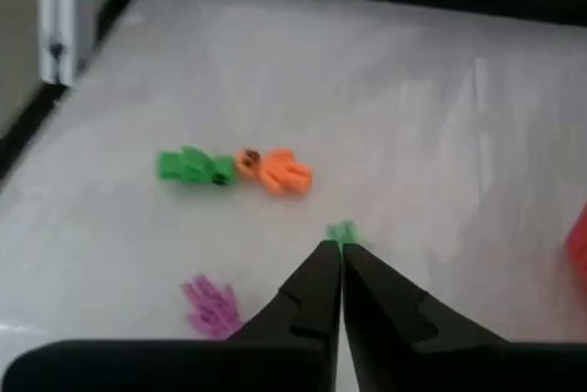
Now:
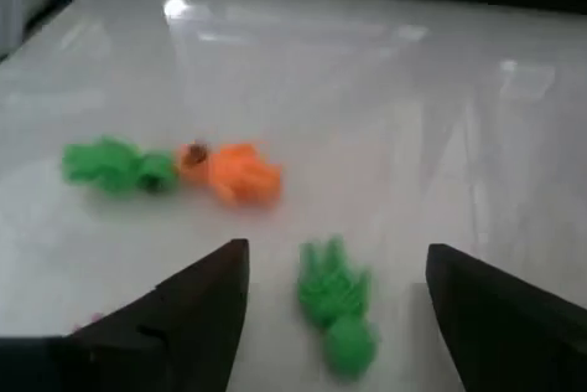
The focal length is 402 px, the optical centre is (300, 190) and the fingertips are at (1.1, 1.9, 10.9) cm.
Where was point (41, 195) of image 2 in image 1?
[136, 185]
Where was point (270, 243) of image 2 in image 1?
[306, 223]
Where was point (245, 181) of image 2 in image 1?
[288, 178]
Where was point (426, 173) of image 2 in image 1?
[421, 166]
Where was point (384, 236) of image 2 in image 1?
[389, 217]
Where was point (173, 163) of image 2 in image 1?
[235, 163]
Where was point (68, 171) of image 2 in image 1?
[159, 170]
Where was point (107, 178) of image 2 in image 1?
[189, 175]
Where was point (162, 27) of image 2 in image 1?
[203, 35]
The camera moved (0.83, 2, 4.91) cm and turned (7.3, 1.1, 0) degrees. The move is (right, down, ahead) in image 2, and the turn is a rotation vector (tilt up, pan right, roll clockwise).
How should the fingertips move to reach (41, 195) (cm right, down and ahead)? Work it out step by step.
In image 1: (136, 185)
Lens distortion: small
Corrected for the turn = (136, 185) rotated by (-7.3, -1.1, 0) degrees = (126, 237)
Parallax in x = 126 − 41 = 85 px
Pixels from centre = 126 − 300 = -174 px
Depth = (focal length × move right − pixels from centre × move ahead) / parallax = (402 × 0.83 − (-174) × 4.91) / 85 = (333.66 − (-854.34)) / 85 = 1188 / 85 = 14.0 cm
Right of the camera = (x − centre x) × depth / focal length = (41 − 300) × 14.0 / 402 = -9.0 cm
Down from the camera = (y − centre y) × depth / focal length = (195 − 190) × 14.0 / 402 = 0.2 cm
Offset = (right, down, depth) − fingertips = (-9.0, 0.2, 14.0) − (1.1, 1.9, 10.9) = (-10.1, -1.7, 3.1) cm
Between the fingers? no
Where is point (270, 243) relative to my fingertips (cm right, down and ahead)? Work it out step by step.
In image 1: (306, 223)
Lens distortion: small
Corrected for the turn = (306, 223) rotated by (-7.3, -1.1, 0) degrees = (298, 275)
Parallax in y = 275 − 243 = 32 px
Pixels from centre = 275 − 190 = 85 px
Depth = (focal length × move down − pixels from centre × move ahead) / parallax = (402 × 2 − 85 × 4.91) / 32 = (804 − 417.35) / 32 = 386.65 / 32 = 12.1 cm
Right of the camera = (x − centre x) × depth / focal length = (270 − 300) × 12.1 / 402 = -0.9 cm
Down from the camera = (y − centre y) × depth / focal length = (243 − 190) × 12.1 / 402 = 1.6 cm
Offset = (right, down, depth) − fingertips = (-0.9, 1.6, 12.1) − (1.1, 1.9, 10.9) = (-2.0, -0.3, 1.2) cm
Between the fingers? maybe
